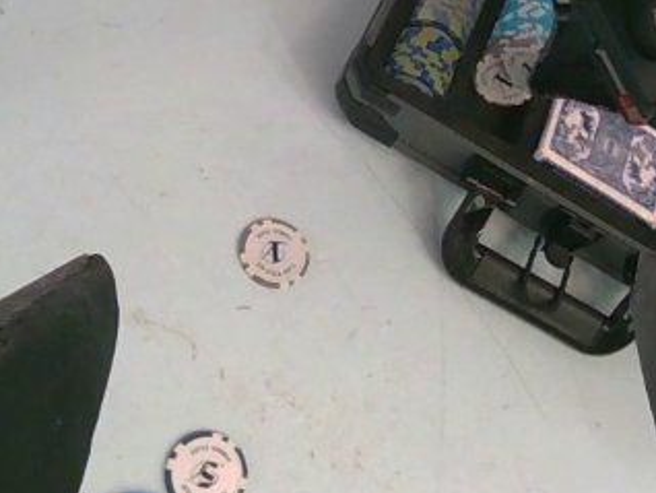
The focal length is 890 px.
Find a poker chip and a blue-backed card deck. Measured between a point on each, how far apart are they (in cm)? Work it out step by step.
Poker chip: pixel (205, 467), depth ~ 43.1 cm
Blue-backed card deck: pixel (605, 151), depth ~ 55.1 cm
Gap in the image plane ~ 27.4 cm
Depth gap = 55.1 - 43.1 = 12.0 cm
Distance = sqrt(gap in the image plane**2 + depth gap**2) = sqrt(27.4**2 + 12.0**2) = 29.9 cm
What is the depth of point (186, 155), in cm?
50.0
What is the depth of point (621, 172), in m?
0.549
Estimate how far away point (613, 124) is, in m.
0.564
